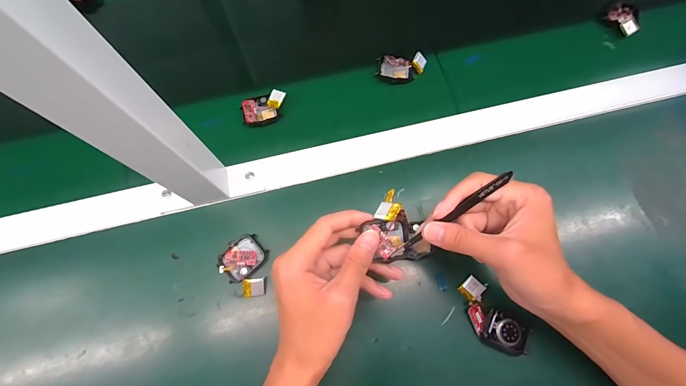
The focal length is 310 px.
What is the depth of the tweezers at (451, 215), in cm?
26.0
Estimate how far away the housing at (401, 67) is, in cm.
40.3
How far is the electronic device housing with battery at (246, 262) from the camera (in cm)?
32.8
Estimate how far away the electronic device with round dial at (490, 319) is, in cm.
31.3
